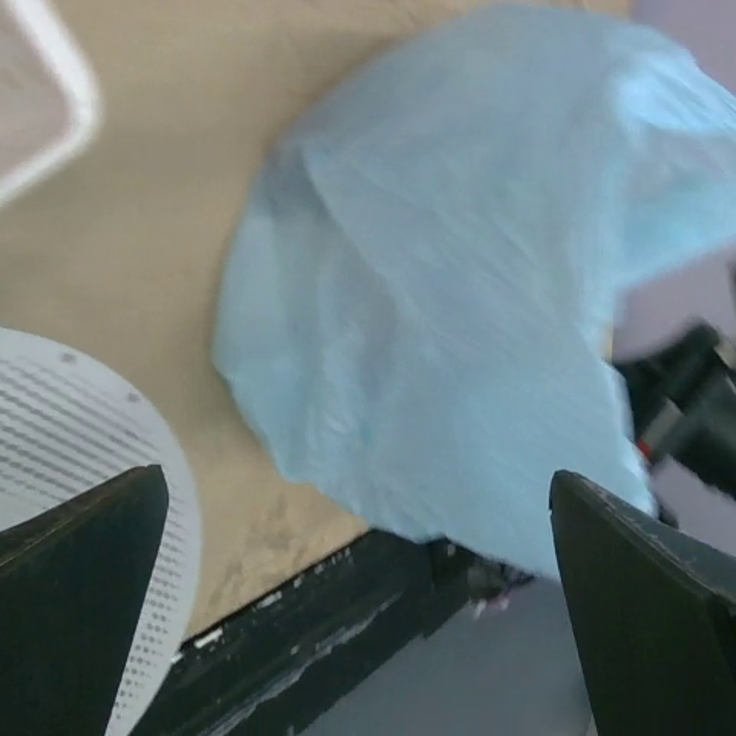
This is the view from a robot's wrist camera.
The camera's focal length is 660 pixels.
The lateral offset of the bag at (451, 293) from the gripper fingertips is thirty-one millimetres to the right.
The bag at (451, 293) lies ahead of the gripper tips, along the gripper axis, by one hundred six millimetres.
